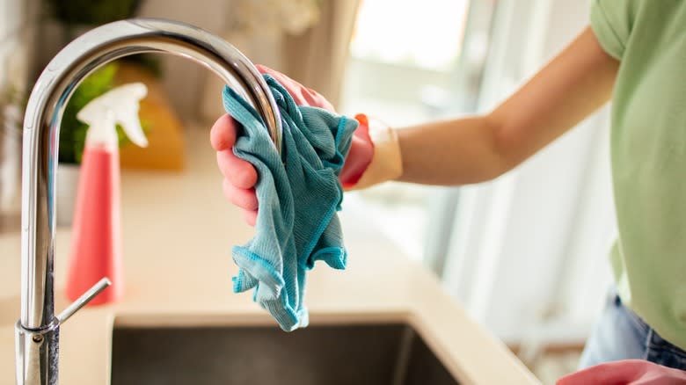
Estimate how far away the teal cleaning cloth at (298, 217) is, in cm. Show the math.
Edges: (271, 76), (283, 331)
Real size ≈ 19.9 cm
Apparent size = √((283 − 271)² + (331 − 76)²) = 255 px
Focal length ≈ 610 px
Depth = focal length × real size / apparent size = 610 × 19.9 / 255 = 47.6 cm
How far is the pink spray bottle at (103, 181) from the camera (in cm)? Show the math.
Edges: (116, 87), (99, 306)
Real size ≈ 28.9 cm
Apparent size = √((116 − 99)² + (306 − 87)²) = 220 px
Depth = focal length × real size / apparent size = 610 × 28.9 / 220 = 80.1 cm
